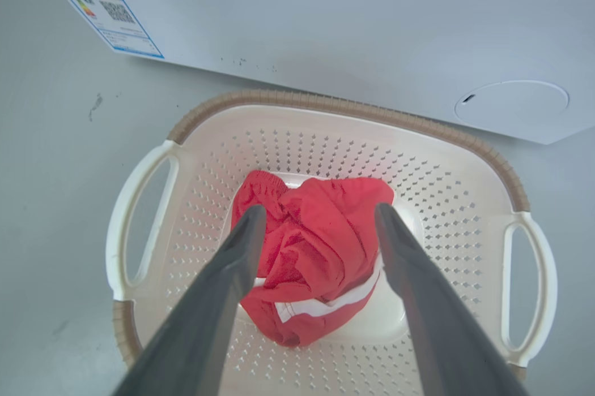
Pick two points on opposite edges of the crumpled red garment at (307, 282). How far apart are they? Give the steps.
Physical span ≈ 17.8 cm
Edges: (304, 345), (314, 178)
Span in pixels = sqrt((314 - 304)^2 + (345 - 178)^2) = 167 px
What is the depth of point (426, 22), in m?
0.226
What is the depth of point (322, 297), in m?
0.293
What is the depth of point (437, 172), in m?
0.276
